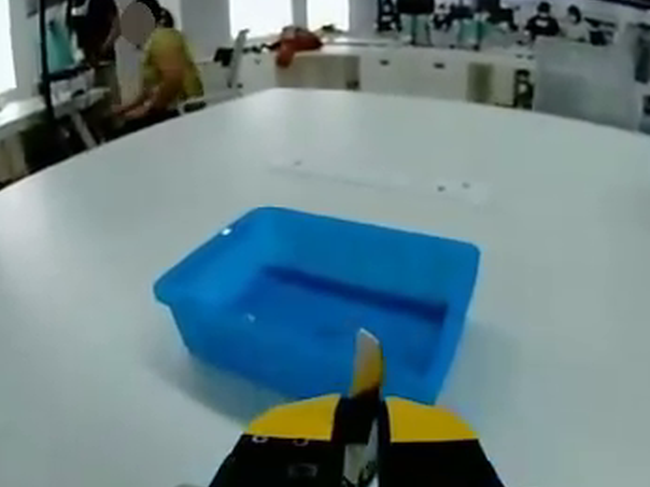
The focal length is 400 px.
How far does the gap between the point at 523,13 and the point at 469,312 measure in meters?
5.452

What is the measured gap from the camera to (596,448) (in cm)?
15.4

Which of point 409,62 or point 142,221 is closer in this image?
point 142,221

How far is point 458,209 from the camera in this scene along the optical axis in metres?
0.398

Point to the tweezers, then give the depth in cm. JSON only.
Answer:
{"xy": [367, 374], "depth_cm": 8.8}

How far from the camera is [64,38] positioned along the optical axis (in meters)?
1.287

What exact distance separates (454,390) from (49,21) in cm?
194.0

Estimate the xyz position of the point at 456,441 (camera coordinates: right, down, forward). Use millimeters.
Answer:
(29, 47, 81)

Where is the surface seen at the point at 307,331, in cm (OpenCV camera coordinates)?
(-1.2, 5.7, 25.5)

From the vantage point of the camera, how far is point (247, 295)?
28.8 centimetres

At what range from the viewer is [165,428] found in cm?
19.1

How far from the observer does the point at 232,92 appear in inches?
82.91

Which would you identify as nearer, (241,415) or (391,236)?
(241,415)

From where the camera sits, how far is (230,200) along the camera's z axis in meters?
0.443

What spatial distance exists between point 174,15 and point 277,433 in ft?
14.294

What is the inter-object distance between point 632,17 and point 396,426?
579.2 cm

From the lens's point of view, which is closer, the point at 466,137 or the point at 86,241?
the point at 86,241

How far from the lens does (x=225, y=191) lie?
0.469 metres
